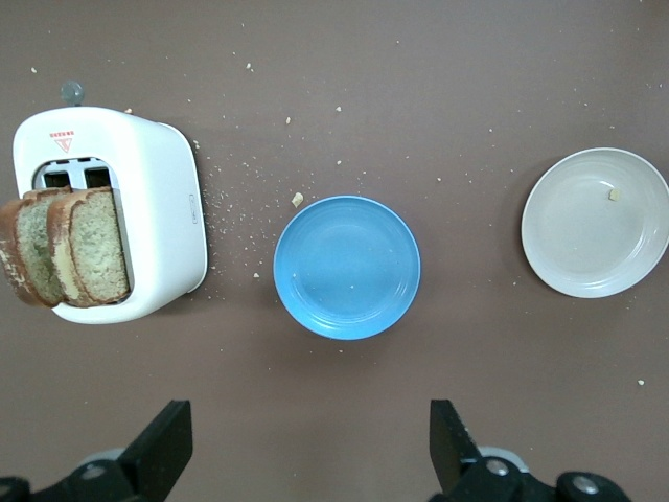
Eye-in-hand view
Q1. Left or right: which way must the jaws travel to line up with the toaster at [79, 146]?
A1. left

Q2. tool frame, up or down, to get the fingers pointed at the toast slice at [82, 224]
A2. up

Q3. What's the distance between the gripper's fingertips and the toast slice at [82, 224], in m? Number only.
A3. 0.302

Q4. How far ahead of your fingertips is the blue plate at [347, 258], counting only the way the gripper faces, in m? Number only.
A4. 0.402

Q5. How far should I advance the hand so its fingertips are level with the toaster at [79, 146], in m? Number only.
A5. 0.242

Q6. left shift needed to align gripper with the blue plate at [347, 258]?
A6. no

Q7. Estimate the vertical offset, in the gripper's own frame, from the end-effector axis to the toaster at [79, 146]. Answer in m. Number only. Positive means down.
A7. -0.148

